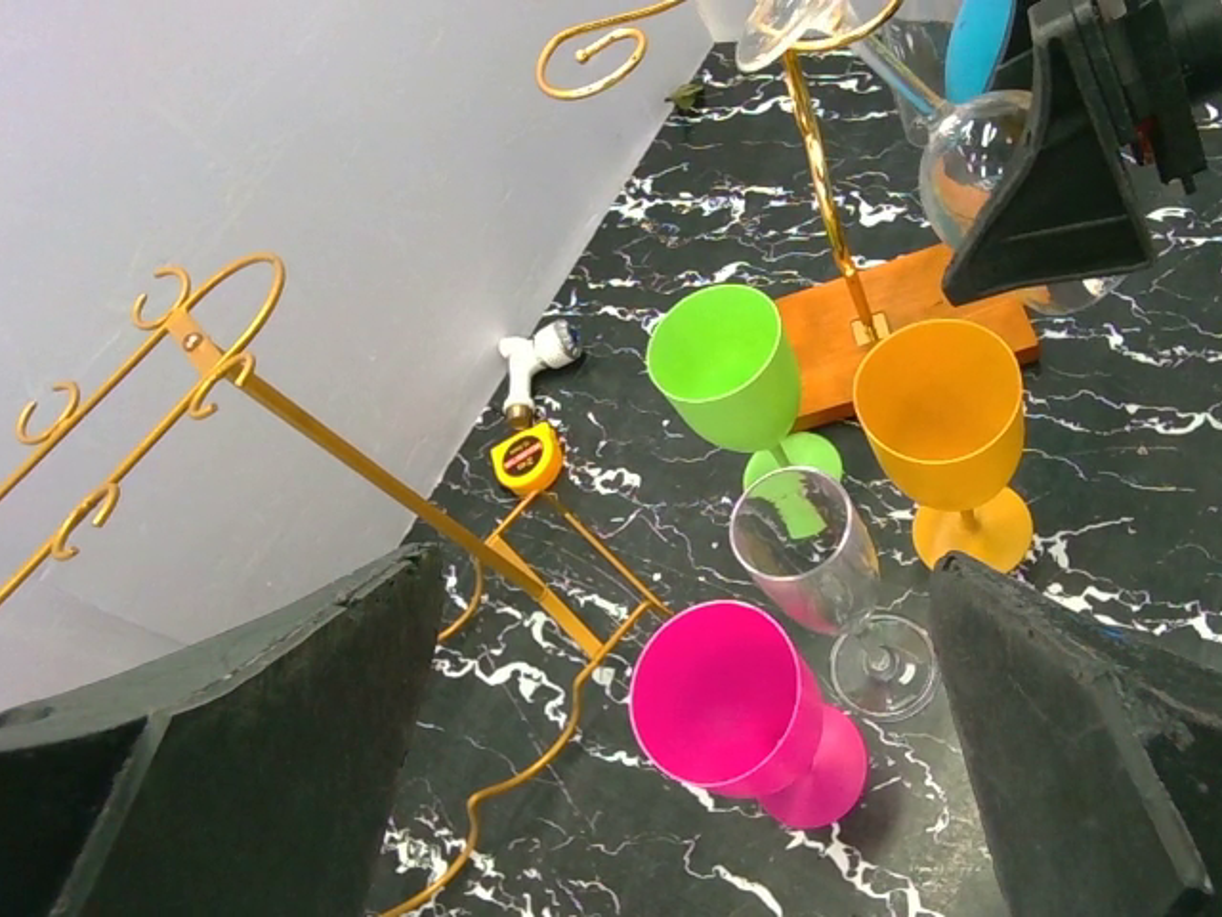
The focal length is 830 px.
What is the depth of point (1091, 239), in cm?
30.2
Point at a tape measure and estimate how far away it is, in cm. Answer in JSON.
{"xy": [527, 457], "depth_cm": 69.6}
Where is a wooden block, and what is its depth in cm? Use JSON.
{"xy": [904, 281], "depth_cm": 63.2}
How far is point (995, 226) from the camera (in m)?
0.31
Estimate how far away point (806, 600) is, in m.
0.35
